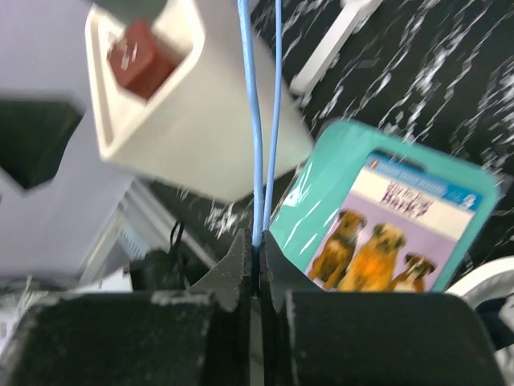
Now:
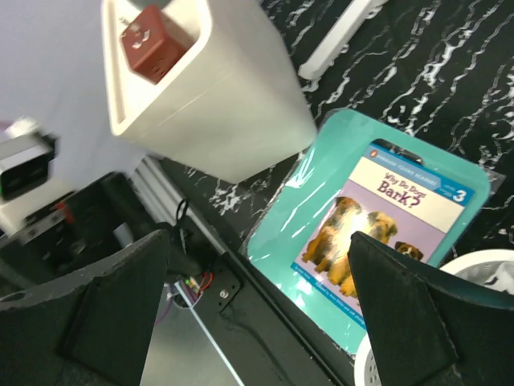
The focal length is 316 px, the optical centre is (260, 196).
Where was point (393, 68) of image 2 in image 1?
[386, 78]
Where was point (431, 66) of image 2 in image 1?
[425, 72]
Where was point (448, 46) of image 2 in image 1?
[440, 51]
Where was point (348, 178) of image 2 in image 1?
[350, 191]
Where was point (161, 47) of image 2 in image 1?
[152, 64]
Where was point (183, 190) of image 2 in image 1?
[177, 214]
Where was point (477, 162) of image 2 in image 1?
[480, 167]
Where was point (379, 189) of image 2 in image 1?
[383, 199]
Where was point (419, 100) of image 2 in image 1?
[417, 106]
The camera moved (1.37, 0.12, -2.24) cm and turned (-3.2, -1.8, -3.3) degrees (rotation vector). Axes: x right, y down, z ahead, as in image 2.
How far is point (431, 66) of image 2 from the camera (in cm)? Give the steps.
Match in image 1: (425, 72)
Lens distortion: small
Corrected for the turn = (425, 72) rotated by (3.2, 1.8, 3.3) degrees = (450, 59)
Parallax in x = 450 - 431 = 19 px
Pixels from centre = 450 - 260 = 190 px
Depth = (focal length * move right - pixels from centre * move ahead) / parallax = (316 * 1.37 - 190 * (-2.24)) / 19 = (432.92 - (-425.6)) / 19 = 858.52 / 19 = 45.2 cm
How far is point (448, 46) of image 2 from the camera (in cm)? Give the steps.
Match in image 1: (440, 51)
Lens distortion: small
Corrected for the turn = (440, 51) rotated by (3.2, 1.8, 3.3) degrees = (468, 38)
Parallax in x = 468 - 448 = 20 px
Pixels from centre = 468 - 260 = 208 px
Depth = (focal length * move right - pixels from centre * move ahead) / parallax = (316 * 1.37 - 208 * (-2.24)) / 20 = (432.92 - (-465.92)) / 20 = 898.84 / 20 = 44.9 cm
